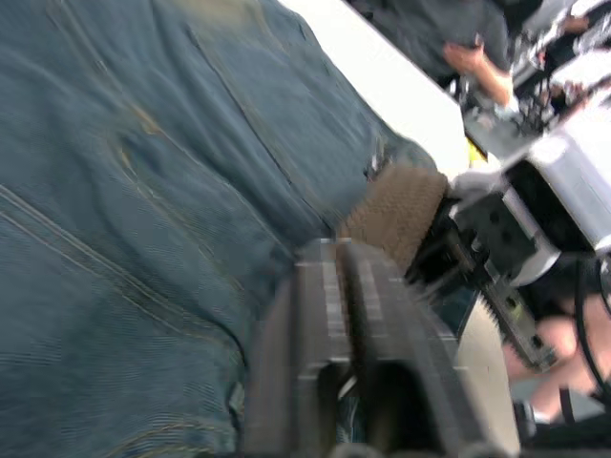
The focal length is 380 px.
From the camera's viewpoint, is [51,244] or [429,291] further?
[429,291]

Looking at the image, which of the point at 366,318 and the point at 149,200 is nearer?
the point at 366,318

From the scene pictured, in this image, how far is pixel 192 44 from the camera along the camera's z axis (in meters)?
0.267

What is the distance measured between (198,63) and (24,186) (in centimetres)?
15.3

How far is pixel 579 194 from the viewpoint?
0.423 feet

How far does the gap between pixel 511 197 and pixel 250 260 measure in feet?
0.402

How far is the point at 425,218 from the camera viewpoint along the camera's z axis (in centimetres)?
17.4

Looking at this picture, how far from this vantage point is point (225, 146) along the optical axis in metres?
0.230

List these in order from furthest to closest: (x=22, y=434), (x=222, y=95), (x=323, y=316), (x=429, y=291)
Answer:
1. (x=222, y=95)
2. (x=429, y=291)
3. (x=22, y=434)
4. (x=323, y=316)

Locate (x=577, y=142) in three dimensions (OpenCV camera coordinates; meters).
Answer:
(0.096, -0.029, 0.129)

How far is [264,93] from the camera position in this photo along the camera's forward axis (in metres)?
0.292

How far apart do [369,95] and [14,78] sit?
0.357 metres

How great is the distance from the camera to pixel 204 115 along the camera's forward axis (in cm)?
23.4

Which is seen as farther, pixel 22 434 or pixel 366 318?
pixel 22 434

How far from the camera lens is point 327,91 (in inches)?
14.23

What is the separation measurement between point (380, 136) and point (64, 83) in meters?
0.268

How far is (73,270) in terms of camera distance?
144mm

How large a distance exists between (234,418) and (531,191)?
14.3 cm

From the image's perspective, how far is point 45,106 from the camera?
16.9cm

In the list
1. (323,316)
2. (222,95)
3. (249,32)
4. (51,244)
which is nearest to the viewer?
(323,316)

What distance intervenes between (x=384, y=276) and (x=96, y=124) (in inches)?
6.44

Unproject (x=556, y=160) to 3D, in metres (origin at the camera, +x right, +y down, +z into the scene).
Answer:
(0.089, -0.023, 0.131)

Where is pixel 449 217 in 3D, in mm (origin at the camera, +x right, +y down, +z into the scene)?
(67, -4, 171)
